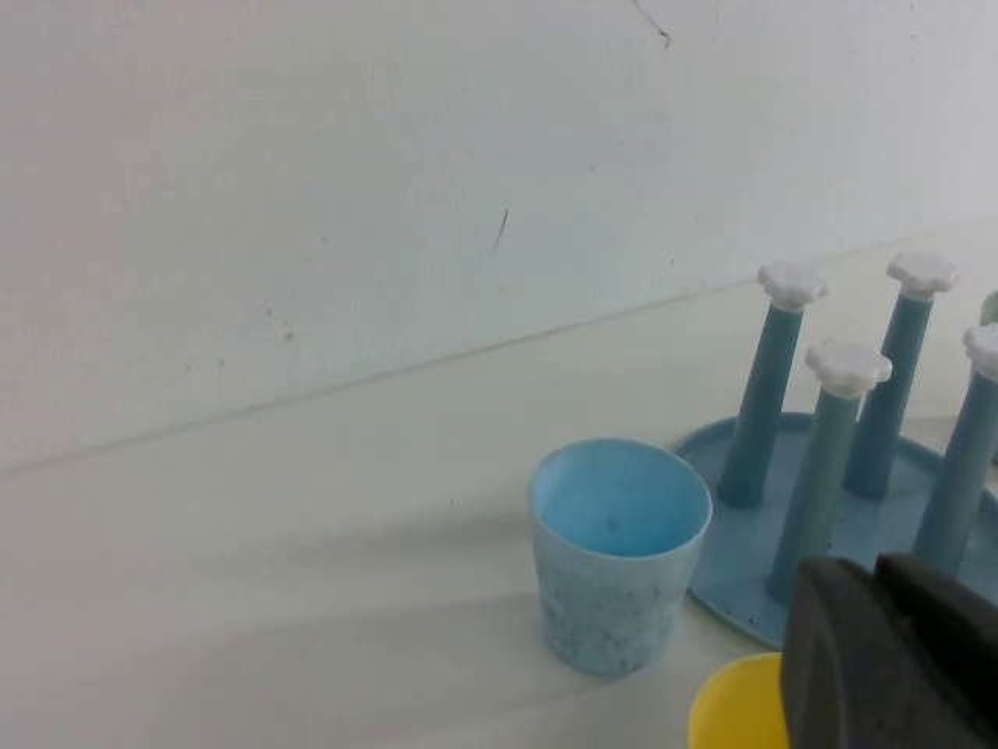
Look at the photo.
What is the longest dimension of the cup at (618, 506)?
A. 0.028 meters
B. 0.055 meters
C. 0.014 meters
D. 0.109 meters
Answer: D
